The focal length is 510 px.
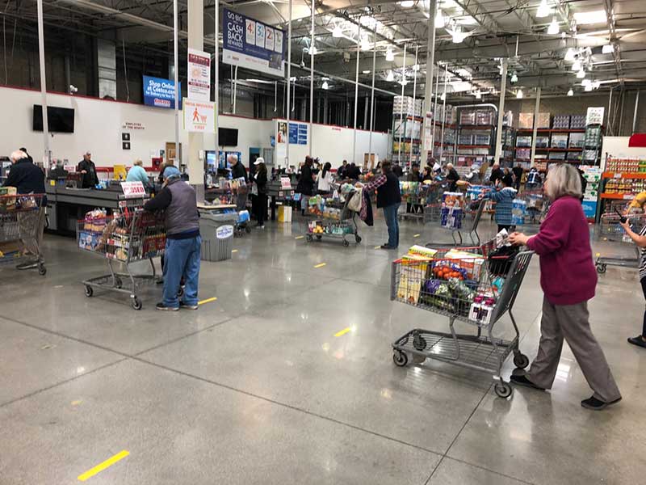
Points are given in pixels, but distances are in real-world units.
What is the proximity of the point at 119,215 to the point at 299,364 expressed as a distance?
2769 millimetres

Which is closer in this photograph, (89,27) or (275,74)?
(275,74)

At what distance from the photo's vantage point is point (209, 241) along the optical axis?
8211 mm

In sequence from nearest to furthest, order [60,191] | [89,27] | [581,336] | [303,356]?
[581,336] < [303,356] < [60,191] < [89,27]

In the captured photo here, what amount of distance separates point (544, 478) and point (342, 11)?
1657 cm

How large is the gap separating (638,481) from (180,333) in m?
3.82

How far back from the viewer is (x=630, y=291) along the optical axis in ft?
24.0

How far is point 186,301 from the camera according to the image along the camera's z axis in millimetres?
5754

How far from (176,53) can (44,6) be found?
1073 centimetres

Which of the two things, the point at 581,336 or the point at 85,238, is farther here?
the point at 85,238

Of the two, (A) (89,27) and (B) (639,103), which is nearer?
(A) (89,27)

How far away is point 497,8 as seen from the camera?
56.5 feet

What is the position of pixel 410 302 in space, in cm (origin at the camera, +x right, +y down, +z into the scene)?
(73, 50, 429)

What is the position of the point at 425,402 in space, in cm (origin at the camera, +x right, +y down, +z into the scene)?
(74, 116, 373)

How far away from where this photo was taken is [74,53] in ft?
62.8

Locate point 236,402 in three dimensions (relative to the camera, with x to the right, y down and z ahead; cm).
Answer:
(-61, 112, 360)

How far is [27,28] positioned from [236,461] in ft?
65.5

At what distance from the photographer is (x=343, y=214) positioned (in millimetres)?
10148

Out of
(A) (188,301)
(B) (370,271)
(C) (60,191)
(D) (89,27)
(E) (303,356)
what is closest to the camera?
(E) (303,356)

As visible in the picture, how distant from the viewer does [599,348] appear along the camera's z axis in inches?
143

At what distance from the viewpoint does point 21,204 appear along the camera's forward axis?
22.3 feet

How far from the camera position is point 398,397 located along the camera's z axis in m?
3.79

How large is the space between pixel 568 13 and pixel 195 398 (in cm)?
1852
